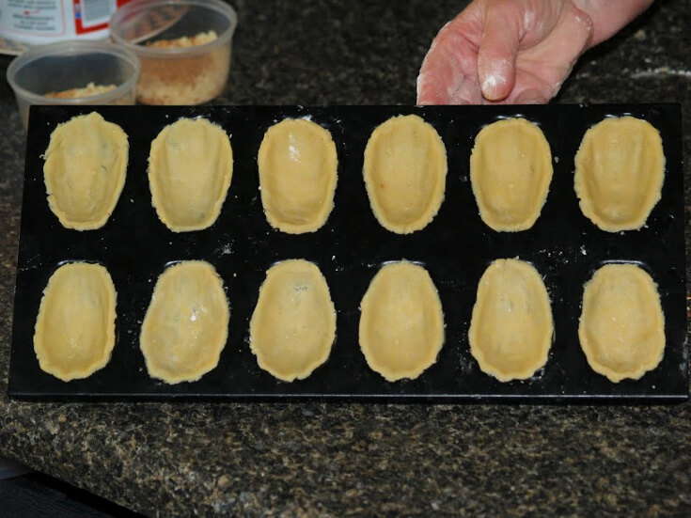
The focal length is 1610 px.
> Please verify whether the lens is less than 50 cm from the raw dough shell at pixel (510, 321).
no
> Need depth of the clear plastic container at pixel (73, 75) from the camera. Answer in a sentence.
The distance between the lens and the clear plastic container at pixel (73, 75) is 124.3 cm.
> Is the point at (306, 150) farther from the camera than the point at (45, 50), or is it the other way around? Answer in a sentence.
In terms of distance to the camera, between the point at (306, 150) and the point at (45, 50) the larger belongs to the point at (45, 50).
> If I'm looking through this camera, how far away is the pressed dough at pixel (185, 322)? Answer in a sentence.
The depth of the pressed dough at pixel (185, 322) is 96.6 cm.
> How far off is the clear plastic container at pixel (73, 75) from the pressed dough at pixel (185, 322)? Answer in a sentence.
The direct distance between the pressed dough at pixel (185, 322) and the clear plastic container at pixel (73, 75) works out to 34.9 cm.
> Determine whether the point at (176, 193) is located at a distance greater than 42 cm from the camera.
yes
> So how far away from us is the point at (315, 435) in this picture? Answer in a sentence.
The camera sees the point at (315, 435) at a depth of 95.0 cm.
